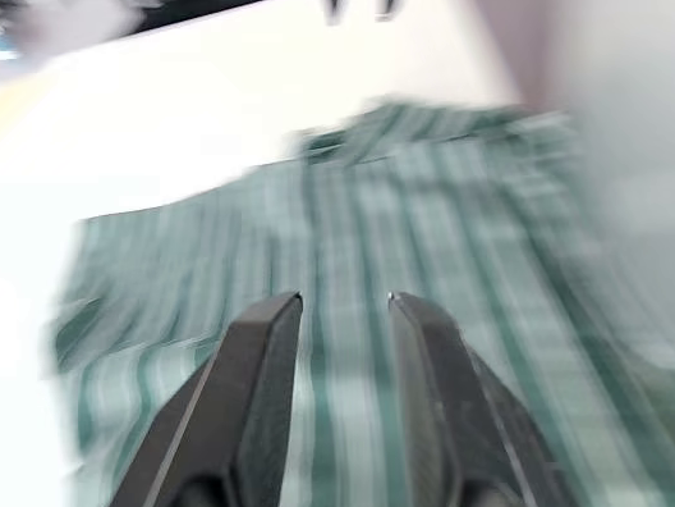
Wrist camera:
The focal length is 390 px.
Q: What's the depth of the spot at (x=306, y=231) in this frame (cm)? Digits only.
A: 28.7
Q: What's the depth of the spot at (x=459, y=195) in this frame (cm)? Digits only.
A: 28.2
Q: What's the depth of the spot at (x=552, y=259) in this frame (cm)? Digits only.
A: 23.8
Q: What's the depth of the spot at (x=308, y=152) in this frame (cm)? Digits only.
A: 34.3
Q: What's the depth of the spot at (x=93, y=489) in this frame (cm)? Digits only.
A: 20.6
Q: What's the depth of the spot at (x=554, y=176) in this frame (cm)? Digits only.
A: 27.5
